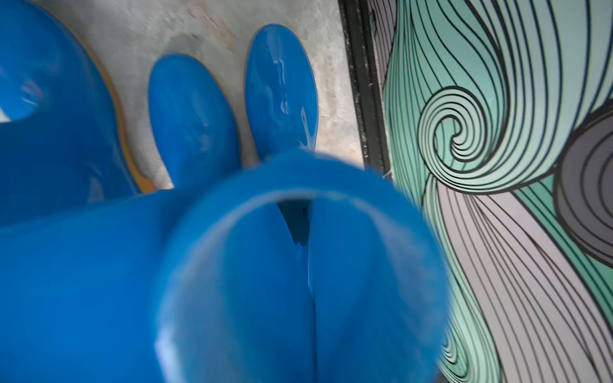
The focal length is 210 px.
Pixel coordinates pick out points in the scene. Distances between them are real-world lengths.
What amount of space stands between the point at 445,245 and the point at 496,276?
7.0cm

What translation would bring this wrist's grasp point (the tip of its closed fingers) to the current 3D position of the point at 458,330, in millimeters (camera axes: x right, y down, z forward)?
(229, 155, 241)

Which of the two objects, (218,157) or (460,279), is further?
(460,279)

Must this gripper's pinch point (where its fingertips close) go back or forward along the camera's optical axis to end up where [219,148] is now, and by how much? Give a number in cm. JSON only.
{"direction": "forward", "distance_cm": 12.1}

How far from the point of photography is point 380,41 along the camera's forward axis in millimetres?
320

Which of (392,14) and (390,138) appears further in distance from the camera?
(390,138)

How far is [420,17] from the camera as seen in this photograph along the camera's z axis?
0.842 ft

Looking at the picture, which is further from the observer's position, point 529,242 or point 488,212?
point 488,212

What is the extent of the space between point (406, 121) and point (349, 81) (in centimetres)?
10.3

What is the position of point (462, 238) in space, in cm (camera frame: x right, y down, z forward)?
(20.0, 6.1, 28.5)

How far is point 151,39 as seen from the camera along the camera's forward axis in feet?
0.801

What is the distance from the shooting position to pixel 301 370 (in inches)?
2.43

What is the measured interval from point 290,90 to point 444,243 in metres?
0.292

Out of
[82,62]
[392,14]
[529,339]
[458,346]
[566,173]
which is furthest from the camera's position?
[458,346]

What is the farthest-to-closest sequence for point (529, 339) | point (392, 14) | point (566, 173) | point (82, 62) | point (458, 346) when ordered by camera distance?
point (458, 346) → point (392, 14) → point (529, 339) → point (82, 62) → point (566, 173)

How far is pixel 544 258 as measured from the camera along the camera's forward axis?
19.8cm

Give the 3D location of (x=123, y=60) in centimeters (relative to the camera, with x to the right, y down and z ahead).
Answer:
(-21.3, -13.5, 24.2)

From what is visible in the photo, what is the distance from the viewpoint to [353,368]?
0.061 m

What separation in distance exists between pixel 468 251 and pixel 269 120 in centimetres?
29.2

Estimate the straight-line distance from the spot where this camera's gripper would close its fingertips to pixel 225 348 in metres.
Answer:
0.049

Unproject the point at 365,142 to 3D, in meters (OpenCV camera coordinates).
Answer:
(0.086, -0.071, 0.349)

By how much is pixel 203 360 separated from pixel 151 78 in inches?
10.18

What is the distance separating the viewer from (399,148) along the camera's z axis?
1.177ft

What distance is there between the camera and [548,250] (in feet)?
0.632

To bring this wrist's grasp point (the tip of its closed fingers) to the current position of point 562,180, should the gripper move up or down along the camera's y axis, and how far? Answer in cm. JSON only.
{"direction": "up", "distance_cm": 5.7}

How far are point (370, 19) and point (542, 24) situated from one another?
0.213m

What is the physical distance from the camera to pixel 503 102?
19.7 centimetres
